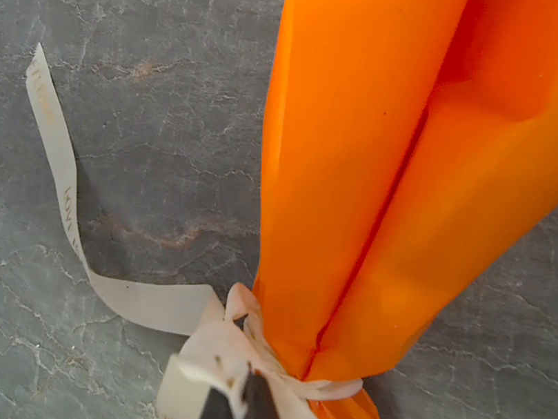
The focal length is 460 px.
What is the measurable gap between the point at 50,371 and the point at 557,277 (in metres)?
0.302

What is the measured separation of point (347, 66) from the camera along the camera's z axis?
136 mm

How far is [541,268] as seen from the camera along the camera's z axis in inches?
8.49

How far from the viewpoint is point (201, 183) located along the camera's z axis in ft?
0.927

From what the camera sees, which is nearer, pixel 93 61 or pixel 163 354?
pixel 163 354

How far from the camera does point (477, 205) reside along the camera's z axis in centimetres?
15.0

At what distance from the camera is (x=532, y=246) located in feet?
0.713

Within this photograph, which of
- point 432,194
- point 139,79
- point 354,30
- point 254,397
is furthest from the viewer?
point 139,79

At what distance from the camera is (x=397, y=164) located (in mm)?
167

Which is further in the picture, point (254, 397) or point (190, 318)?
point (190, 318)

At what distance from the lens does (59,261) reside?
0.324 metres

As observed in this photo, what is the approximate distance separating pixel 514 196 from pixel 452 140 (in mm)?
23

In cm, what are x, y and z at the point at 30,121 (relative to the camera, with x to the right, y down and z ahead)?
(-19.8, -6.5, 34.7)

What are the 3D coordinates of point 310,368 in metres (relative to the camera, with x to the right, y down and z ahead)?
(0.011, 0.057, 0.194)

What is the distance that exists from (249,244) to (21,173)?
8.05 inches

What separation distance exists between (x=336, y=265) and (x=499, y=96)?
0.245 ft

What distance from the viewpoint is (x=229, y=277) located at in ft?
0.893

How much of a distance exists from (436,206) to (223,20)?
189mm

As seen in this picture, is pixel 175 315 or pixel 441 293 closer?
pixel 441 293

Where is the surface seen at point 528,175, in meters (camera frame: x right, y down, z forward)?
(0.072, -0.010, 0.143)

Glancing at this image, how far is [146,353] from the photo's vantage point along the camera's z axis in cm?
29.1

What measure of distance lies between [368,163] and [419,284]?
0.136 feet

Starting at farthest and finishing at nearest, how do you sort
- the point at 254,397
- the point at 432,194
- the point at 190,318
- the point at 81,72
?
the point at 81,72
the point at 190,318
the point at 432,194
the point at 254,397
